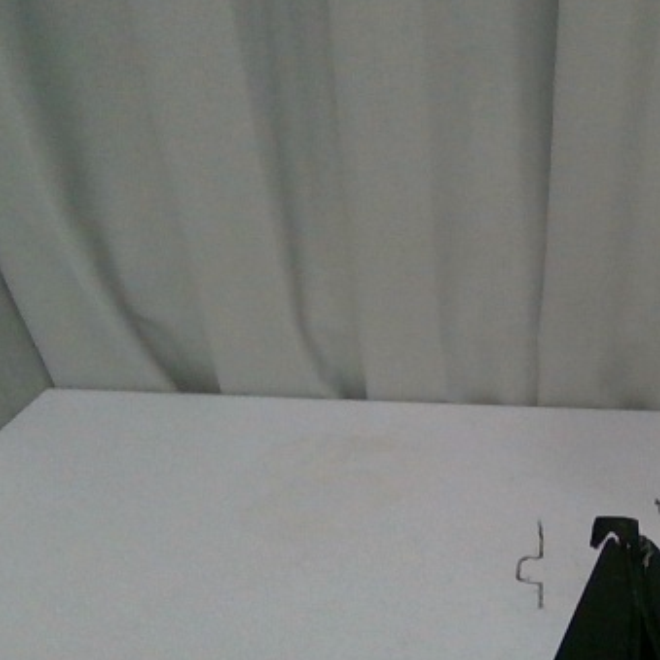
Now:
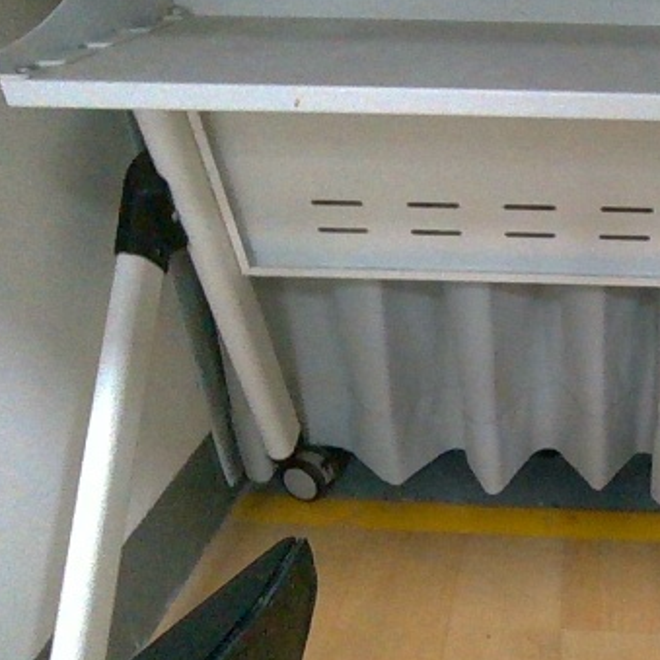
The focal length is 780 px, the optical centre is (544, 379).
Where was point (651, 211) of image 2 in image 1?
hidden
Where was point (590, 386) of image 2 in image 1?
hidden
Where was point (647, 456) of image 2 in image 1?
hidden
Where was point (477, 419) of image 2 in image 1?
hidden
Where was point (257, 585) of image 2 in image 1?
on the gripper
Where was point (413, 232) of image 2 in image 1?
hidden
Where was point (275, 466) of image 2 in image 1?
hidden
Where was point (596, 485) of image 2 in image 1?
hidden
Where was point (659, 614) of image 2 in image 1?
out of view
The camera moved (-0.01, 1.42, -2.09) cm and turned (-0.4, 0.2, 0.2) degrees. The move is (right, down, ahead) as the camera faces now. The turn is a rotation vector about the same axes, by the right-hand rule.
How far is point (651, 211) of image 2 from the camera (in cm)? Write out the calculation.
Match in image 1: hidden, so can't triangulate
Depth by eye: about 73.2 cm
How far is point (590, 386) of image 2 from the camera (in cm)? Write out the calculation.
Match in image 1: hidden, so can't triangulate
Depth by eye: about 85.5 cm
